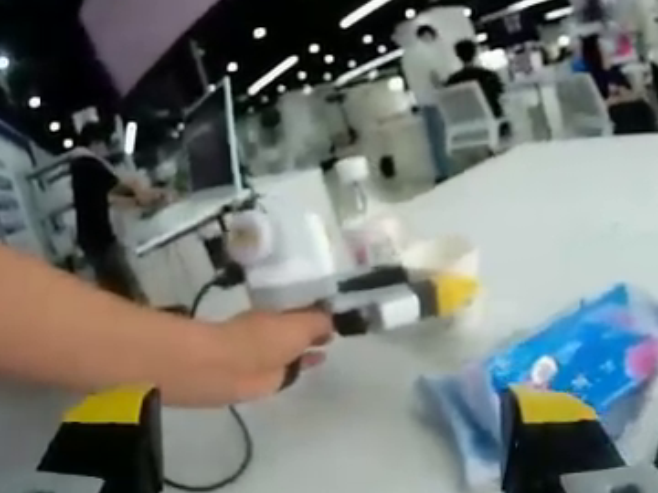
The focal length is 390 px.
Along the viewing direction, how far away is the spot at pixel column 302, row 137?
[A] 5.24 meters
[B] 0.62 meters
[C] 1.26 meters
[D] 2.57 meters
A
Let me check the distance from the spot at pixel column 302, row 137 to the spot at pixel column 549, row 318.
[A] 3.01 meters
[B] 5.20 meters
B
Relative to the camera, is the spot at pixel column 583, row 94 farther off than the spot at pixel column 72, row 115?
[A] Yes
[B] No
B
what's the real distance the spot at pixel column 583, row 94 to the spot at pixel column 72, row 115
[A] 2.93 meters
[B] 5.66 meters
B
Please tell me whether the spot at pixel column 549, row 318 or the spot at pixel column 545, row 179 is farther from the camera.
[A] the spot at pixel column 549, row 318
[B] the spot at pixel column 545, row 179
B
